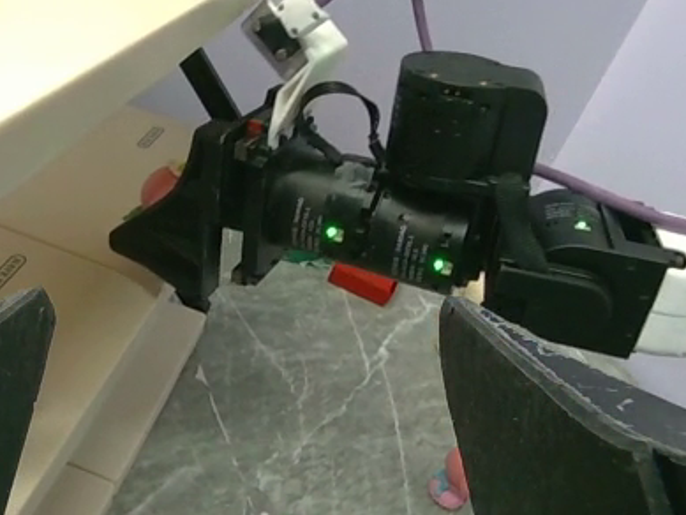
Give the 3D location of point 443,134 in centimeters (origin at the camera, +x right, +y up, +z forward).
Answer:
(4.5, 5.6, 32.0)

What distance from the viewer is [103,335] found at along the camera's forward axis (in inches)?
15.07

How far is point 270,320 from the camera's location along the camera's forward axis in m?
0.81

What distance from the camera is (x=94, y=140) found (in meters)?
0.56

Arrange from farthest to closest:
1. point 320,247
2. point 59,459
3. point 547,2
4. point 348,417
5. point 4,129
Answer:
point 547,2
point 348,417
point 320,247
point 59,459
point 4,129

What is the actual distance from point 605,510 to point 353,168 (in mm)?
301

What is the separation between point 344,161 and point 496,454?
273 millimetres

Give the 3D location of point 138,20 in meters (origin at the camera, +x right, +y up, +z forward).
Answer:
(-0.070, 0.082, 0.228)

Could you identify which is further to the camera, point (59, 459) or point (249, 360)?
point (249, 360)

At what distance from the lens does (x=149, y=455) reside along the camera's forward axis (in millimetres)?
603

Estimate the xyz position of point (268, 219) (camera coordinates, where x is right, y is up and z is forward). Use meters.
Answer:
(-0.041, 0.021, 0.371)

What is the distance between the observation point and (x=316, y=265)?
92.9 centimetres

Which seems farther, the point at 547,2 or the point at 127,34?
the point at 547,2

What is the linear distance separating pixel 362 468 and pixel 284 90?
44.1cm

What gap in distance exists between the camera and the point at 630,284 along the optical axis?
0.33 m

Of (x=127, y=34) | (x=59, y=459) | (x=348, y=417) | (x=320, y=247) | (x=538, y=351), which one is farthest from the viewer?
(x=348, y=417)

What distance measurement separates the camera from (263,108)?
36.7cm

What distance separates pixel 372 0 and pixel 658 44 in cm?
42.1

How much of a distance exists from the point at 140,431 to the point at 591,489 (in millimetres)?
567

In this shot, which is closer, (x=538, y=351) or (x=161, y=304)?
(x=538, y=351)

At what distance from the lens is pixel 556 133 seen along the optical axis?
111.6 centimetres

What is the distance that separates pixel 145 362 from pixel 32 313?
1.787 feet

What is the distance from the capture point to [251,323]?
2.596ft
